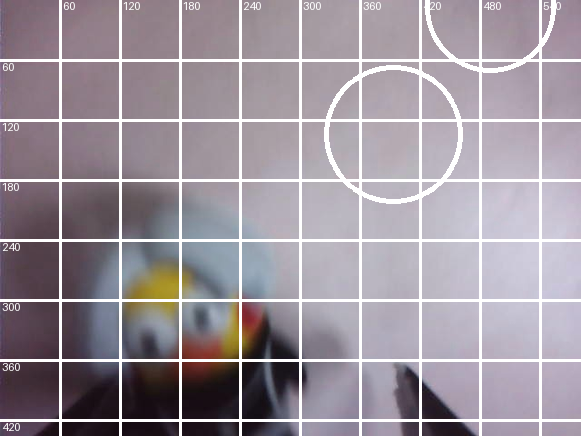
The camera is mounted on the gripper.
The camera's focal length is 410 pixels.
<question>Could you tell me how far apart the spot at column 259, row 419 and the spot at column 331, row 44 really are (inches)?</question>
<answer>About 3 inches.</answer>
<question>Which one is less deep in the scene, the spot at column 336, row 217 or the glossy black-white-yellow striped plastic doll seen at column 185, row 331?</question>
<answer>The glossy black-white-yellow striped plastic doll seen at column 185, row 331.</answer>
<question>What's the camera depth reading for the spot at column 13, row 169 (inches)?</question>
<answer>About 4 inches.</answer>
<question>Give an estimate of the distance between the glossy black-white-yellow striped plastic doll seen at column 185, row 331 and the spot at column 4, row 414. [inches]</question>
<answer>About 2 inches.</answer>
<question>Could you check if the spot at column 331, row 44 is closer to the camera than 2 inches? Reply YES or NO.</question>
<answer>NO.</answer>
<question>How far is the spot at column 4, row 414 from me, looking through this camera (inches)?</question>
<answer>About 4 inches.</answer>
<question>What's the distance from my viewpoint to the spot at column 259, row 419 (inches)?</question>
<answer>About 3 inches.</answer>
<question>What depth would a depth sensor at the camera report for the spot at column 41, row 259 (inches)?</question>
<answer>About 4 inches.</answer>
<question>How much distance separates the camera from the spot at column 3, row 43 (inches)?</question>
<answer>About 4 inches.</answer>
